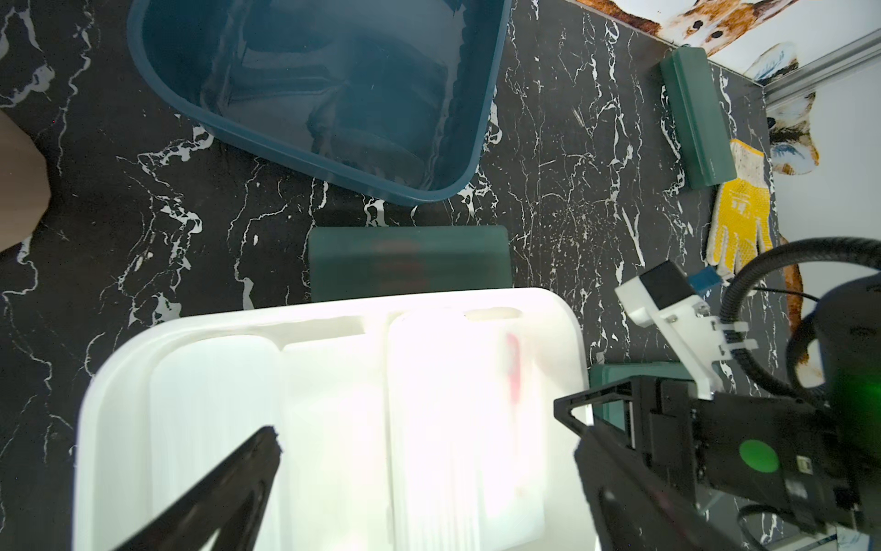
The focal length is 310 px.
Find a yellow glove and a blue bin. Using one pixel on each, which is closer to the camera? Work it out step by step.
Yellow glove: at (738, 230), depth ~ 48.5 cm
Blue bin: at (350, 88), depth ~ 30.7 cm
Depths: 30.7 < 48.5
Closer to the camera: blue bin
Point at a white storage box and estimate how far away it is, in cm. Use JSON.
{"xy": [405, 393], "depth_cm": 26.5}
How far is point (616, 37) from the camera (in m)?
0.446
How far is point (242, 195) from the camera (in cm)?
26.6
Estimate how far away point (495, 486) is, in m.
0.289
